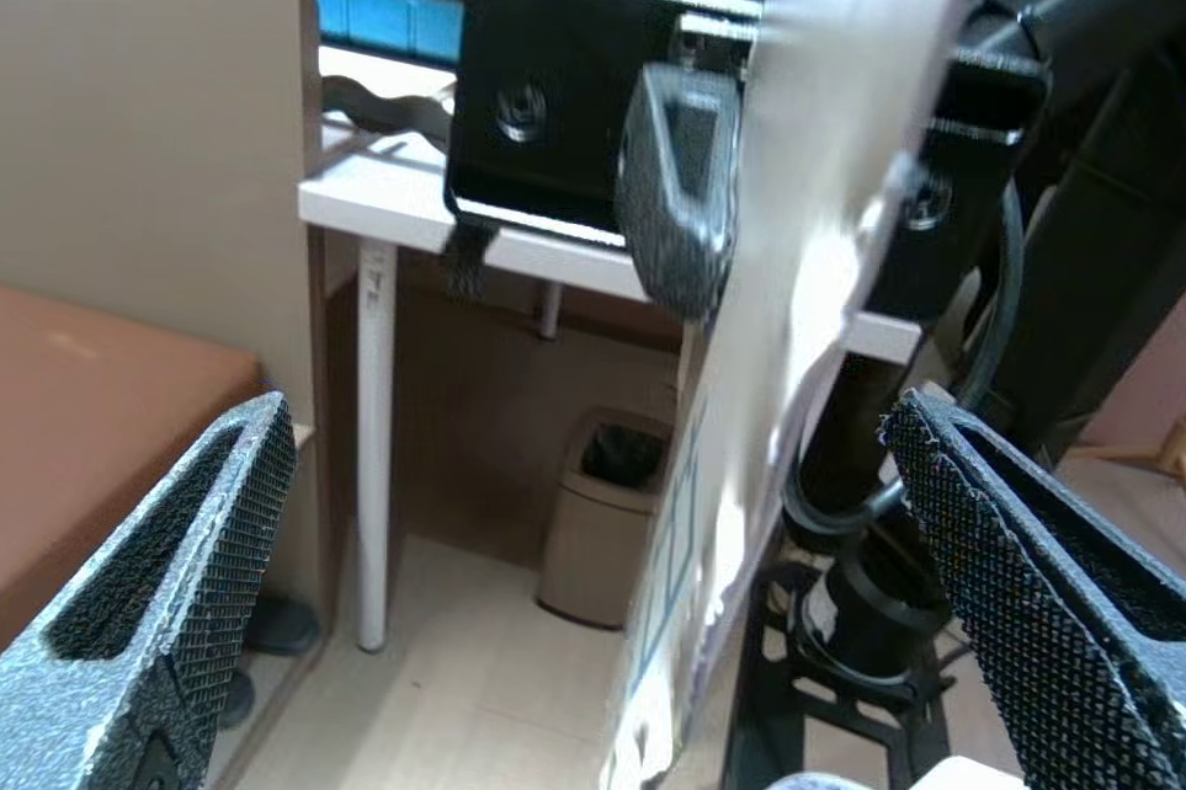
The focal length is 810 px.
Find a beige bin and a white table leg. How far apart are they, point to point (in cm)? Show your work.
Beige bin: pixel (599, 529), depth ≈ 118.4 cm
White table leg: pixel (379, 252), depth ≈ 82.5 cm
Gap in the image plane ≈ 41.2 cm
Depth gap = 118.4 − 82.5 = 35.9 cm
Straight-line distance = √(gap in the image plane² + depth gap²) = √(41.2² + 35.9²) = 54.6 cm
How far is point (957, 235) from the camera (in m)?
0.153
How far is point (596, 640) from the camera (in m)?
1.292
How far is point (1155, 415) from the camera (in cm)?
184.2
